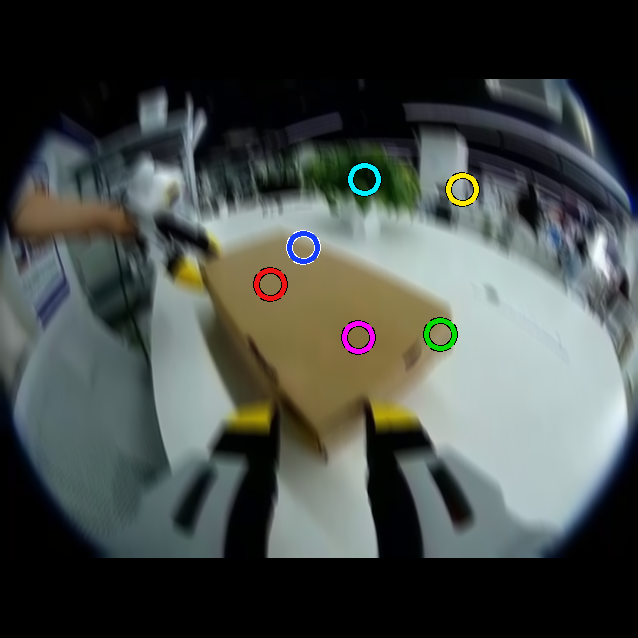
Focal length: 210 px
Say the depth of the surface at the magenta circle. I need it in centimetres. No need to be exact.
From the viewpoint of this photo, the surface at the magenta circle is 14 centimetres away.
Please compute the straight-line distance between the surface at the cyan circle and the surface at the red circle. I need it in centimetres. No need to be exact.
The estimated distance from the surface at the red circle to the surface at the cyan circle is 49 centimetres.
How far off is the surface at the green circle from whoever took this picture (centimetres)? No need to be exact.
The range from the camera to the surface at the green circle is 15 centimetres.
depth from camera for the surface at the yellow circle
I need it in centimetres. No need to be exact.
From the viewpoint of this photo, the surface at the yellow circle is 378 centimetres away.
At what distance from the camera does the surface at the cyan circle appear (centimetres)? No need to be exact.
The camera is separated from the surface at the cyan circle by 49 centimetres.
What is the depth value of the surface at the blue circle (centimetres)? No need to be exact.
Measured from the camera, the surface at the blue circle is 26 centimetres away.
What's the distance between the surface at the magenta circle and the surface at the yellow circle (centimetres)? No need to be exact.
The Euclidean distance from the surface at the magenta circle to the surface at the yellow circle measures 610 centimetres.
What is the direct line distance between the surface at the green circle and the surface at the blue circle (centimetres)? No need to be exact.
The distance separating the surface at the green circle and the surface at the blue circle is roughly 19 centimetres.
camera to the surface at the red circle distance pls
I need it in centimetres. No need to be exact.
Looking through the camera, the surface at the red circle is about 19 centimetres away.
